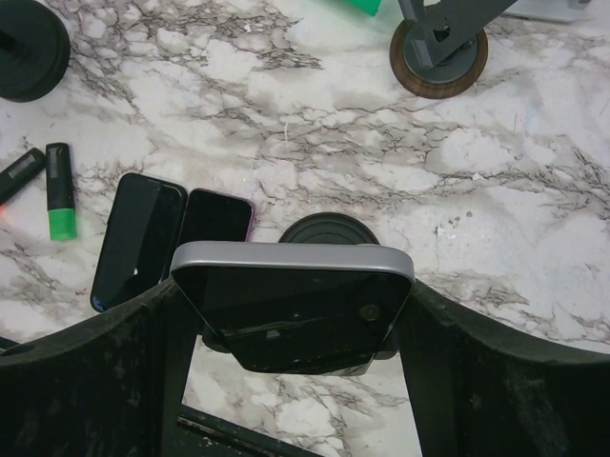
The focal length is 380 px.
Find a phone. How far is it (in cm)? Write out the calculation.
Location: (216, 216)
Opposite edges: (184, 215), (250, 229)
Apparent size = √((250 - 184)² + (229 - 215)²) = 67 px
True size ≈ 7.0 cm
Distance from the camera = focal length · true size / apparent size = 380 · 7.0 / 67 = 39.7 cm
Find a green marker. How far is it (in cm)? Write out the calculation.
Location: (60, 189)
Opposite edges: (56, 143), (63, 240)
Apparent size = √((63 - 56)² + (240 - 143)²) = 97 px
True size ≈ 10.5 cm
Distance from the camera = focal length · true size / apparent size = 380 · 10.5 / 97 = 41.1 cm
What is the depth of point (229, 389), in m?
0.383
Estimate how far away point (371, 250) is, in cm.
9.9
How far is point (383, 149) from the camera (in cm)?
37.3
